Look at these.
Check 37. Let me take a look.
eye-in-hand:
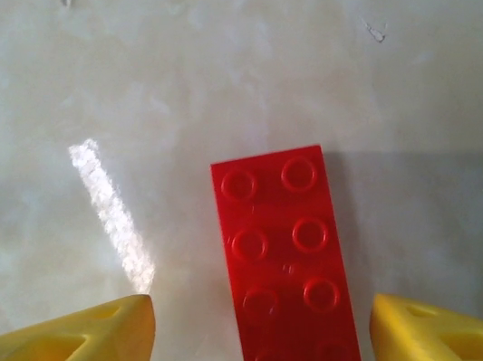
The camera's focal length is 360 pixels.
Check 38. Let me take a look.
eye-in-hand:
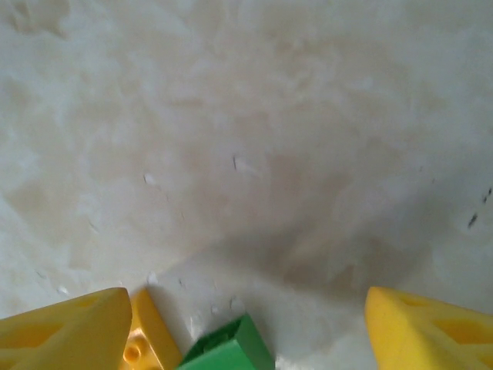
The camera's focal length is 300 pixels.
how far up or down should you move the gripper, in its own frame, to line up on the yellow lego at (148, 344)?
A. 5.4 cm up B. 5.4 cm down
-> B. 5.4 cm down
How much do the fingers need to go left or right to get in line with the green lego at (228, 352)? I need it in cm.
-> 0.8 cm left.
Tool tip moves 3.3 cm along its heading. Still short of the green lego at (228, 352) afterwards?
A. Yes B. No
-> B. No
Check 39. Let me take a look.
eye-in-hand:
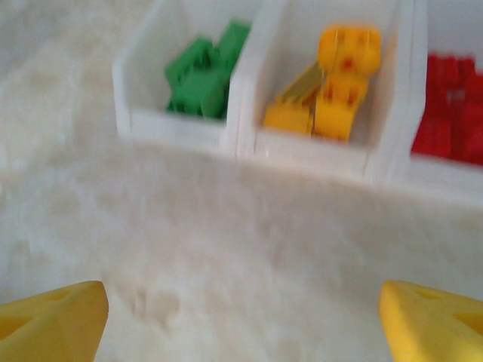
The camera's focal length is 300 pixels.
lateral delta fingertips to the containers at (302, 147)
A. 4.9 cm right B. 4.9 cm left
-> A. 4.9 cm right
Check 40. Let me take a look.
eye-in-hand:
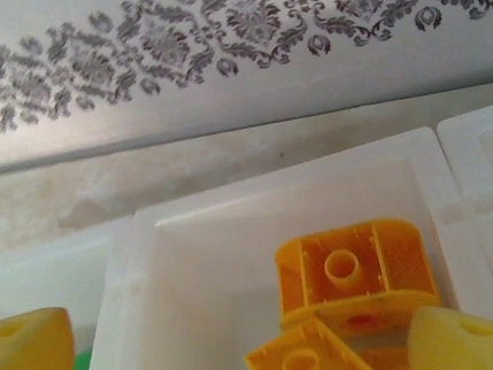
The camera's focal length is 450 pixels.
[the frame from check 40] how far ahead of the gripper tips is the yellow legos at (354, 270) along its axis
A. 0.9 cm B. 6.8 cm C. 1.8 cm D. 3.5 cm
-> B. 6.8 cm
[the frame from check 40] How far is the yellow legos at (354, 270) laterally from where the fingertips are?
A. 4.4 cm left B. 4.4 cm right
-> B. 4.4 cm right
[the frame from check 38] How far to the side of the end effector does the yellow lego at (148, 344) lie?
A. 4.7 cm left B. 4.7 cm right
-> A. 4.7 cm left
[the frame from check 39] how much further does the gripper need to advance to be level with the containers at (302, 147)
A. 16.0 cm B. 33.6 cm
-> A. 16.0 cm
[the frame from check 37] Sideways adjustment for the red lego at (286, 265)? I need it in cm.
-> 0.6 cm right.
